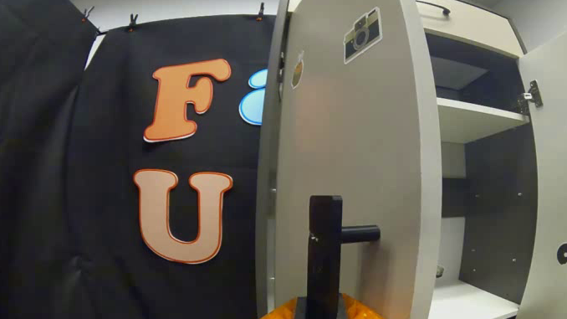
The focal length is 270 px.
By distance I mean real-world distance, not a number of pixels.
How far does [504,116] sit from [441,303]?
399mm

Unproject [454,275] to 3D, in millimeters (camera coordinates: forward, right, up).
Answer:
(500, 415, -319)

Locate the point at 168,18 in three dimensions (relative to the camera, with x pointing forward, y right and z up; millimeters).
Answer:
(868, -477, 648)

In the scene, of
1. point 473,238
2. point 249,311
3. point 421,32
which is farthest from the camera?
point 249,311

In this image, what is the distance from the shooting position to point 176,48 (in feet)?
2.691

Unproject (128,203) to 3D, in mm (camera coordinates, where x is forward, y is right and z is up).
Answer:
(725, -488, -145)

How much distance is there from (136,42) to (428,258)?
3.621ft

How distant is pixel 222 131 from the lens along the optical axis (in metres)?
0.775

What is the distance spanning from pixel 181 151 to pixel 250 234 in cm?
34.0

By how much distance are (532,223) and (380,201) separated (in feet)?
1.417

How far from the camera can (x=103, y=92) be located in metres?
0.765

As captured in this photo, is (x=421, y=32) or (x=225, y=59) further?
(x=225, y=59)

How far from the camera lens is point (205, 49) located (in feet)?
2.701

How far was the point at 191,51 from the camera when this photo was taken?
820 millimetres

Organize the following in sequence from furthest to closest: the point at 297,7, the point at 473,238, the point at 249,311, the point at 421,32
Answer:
the point at 249,311, the point at 473,238, the point at 297,7, the point at 421,32

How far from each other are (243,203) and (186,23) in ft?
2.549

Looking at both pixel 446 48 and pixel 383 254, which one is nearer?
pixel 383 254

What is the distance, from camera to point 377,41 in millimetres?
148

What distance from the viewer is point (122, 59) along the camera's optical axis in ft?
2.610

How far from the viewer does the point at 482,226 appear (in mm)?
455

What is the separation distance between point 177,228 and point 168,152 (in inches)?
9.97

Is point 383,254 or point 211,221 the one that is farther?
point 211,221

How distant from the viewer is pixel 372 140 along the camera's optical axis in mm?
148
